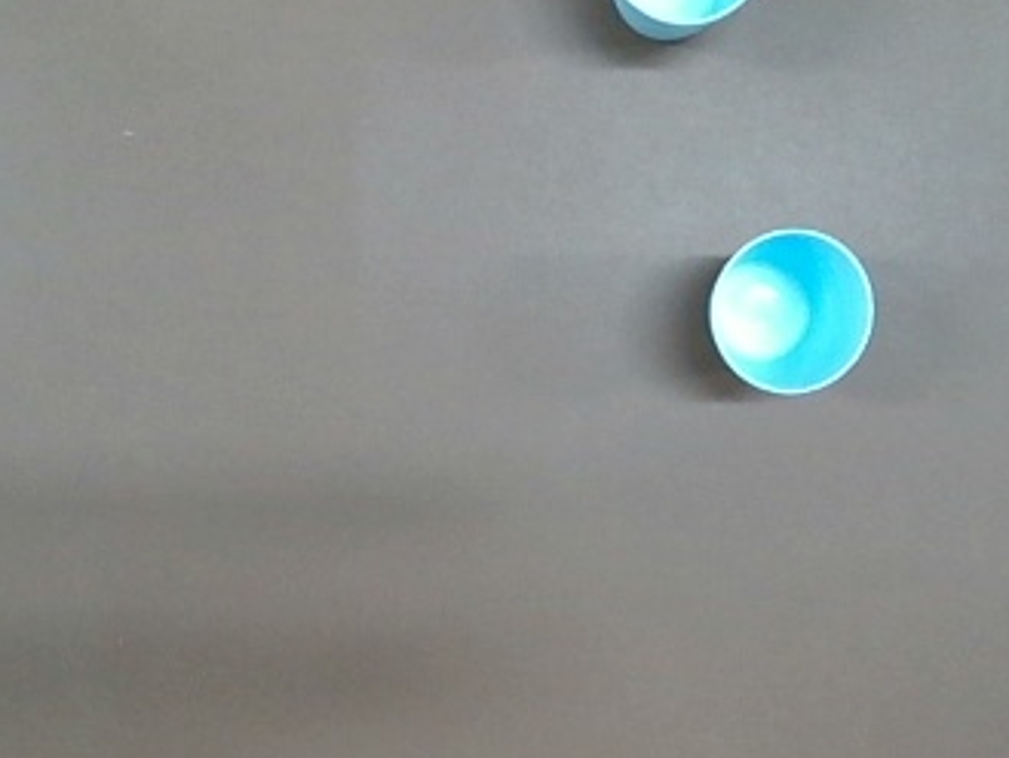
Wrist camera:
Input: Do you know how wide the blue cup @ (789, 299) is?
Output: 0.085 meters
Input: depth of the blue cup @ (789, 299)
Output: 0.618 meters
